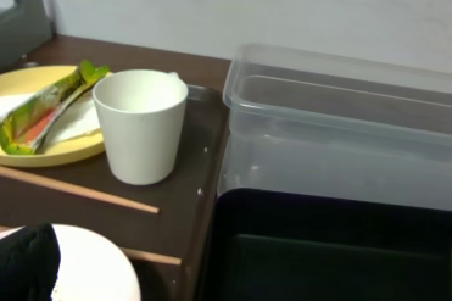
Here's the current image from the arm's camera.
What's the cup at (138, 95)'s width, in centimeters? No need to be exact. Probably around 6 cm.
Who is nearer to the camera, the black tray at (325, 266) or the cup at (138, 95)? The black tray is closer.
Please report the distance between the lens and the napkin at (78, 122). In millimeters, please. 411 mm, roughly.
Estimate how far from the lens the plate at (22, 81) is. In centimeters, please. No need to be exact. Looks like 46 cm.
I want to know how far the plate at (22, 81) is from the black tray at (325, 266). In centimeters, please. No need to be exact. Approximately 40 cm.
